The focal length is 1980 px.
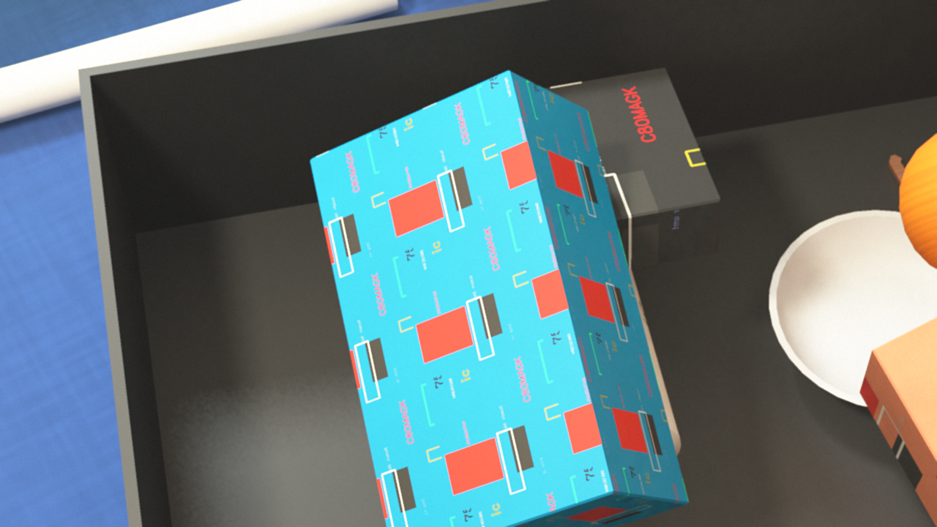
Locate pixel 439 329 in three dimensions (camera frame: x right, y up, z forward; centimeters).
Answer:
(-1.1, -2.4, 73.4)

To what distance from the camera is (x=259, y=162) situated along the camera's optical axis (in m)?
0.889

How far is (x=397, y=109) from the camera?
0.877 m

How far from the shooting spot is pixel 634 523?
831 millimetres

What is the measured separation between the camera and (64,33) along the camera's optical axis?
986 mm

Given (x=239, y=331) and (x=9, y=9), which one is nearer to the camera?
(x=239, y=331)

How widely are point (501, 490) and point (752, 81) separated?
0.938ft

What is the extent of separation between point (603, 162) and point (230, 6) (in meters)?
0.241

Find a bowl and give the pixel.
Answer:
(849, 296)

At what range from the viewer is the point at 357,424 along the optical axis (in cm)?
85.9

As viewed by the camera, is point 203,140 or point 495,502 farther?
point 203,140

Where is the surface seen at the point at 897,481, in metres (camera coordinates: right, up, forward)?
(0.182, -0.092, 0.839)

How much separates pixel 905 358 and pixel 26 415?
0.378 metres

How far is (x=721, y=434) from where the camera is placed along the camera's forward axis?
2.798 ft

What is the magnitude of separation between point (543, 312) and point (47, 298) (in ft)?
0.946

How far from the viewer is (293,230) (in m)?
0.915

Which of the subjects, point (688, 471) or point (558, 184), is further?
point (688, 471)

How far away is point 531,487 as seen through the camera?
0.704m
